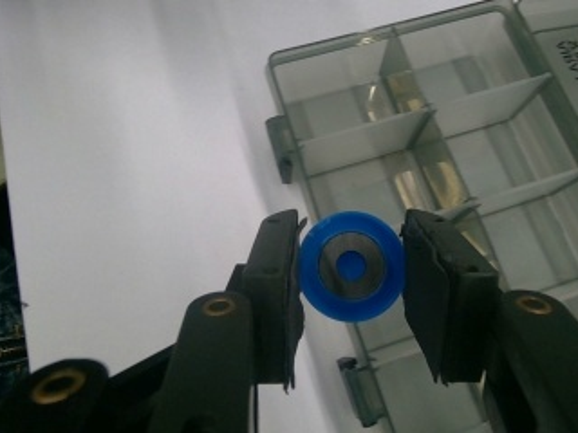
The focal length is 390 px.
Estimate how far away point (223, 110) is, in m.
0.223
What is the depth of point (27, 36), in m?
0.233
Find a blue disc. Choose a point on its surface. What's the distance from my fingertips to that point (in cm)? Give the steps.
Where the fingertips would meet: at (348, 239), depth ≈ 11.2 cm
Blue disc: at (347, 309), depth ≈ 8.9 cm
Ahead = object depth - fingertip depth = 8.9 - 11.2 = -2.3 cm
Right of the fingertips ≈ -0.2 cm
Down from the fingertips ≈ 1.4 cm
Distance = √(ahead² + right² + down²) = √((-2.3)² + (-0.2)² + 1.4²) = 2.7 cm
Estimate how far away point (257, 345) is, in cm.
7.2
